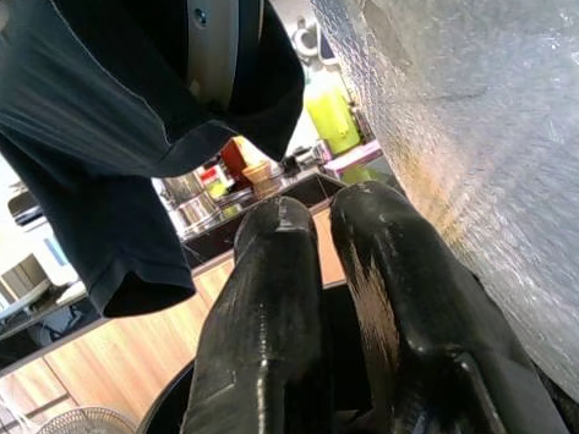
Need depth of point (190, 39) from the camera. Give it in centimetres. 34.4 centimetres
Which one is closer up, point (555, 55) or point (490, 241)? Point (555, 55)
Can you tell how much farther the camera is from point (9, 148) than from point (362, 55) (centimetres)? 25.2 centimetres
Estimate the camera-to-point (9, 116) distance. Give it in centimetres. 47.8 centimetres
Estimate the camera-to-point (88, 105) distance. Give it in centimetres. 40.9 centimetres
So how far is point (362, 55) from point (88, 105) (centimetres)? 24.8 centimetres
